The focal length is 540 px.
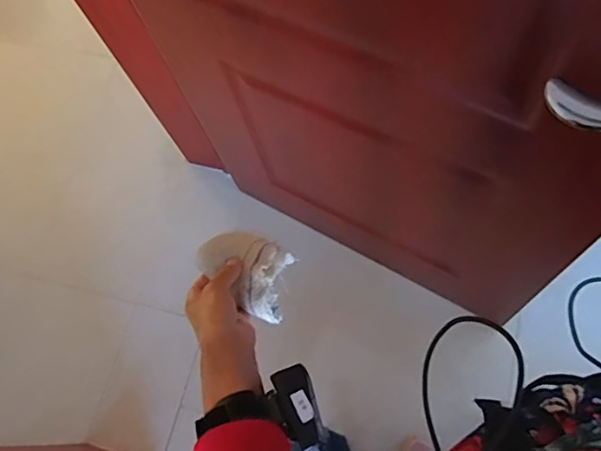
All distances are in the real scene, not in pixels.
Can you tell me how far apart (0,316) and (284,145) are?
134.8 cm

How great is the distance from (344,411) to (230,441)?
1.72 metres

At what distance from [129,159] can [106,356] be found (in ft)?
2.50

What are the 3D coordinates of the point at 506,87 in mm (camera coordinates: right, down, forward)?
(226, -152, 595)

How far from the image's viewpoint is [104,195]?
2.11 meters

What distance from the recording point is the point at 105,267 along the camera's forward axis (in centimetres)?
201.4

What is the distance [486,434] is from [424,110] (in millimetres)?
441

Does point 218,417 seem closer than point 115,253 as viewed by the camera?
Yes

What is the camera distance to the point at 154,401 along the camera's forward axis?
5.067ft

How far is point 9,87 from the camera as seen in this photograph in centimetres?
215.0

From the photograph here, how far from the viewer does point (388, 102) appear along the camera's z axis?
0.78m

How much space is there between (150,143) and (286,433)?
1874 millimetres

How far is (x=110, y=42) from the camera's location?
1174 mm

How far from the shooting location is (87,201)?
6.897 ft

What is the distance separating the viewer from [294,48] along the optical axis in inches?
30.75

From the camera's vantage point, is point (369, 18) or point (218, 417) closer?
point (218, 417)

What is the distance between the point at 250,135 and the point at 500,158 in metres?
0.58

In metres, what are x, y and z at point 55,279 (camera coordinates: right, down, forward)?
(-0.890, 0.197, 1.965)

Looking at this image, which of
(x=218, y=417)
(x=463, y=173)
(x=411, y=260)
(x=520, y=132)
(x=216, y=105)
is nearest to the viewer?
(x=218, y=417)

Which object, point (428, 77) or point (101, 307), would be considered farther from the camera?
point (101, 307)

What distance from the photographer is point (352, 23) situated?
2.192ft

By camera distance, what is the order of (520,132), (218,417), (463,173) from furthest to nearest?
(463,173)
(520,132)
(218,417)

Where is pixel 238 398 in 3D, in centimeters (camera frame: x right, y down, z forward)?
(-5.2, 14.4, 45.0)
